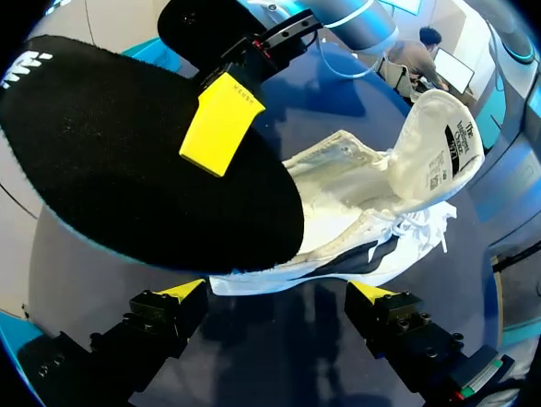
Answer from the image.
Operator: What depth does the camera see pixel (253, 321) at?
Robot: 16.1 cm.
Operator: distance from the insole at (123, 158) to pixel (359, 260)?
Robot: 15.1 cm.
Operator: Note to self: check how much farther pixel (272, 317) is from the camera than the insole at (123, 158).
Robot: 11.8 cm.
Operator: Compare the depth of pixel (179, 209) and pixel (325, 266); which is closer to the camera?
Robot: Pixel (179, 209).
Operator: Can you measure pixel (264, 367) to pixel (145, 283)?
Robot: 15.4 cm.
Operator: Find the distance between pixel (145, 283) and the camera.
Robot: 17.2 cm.
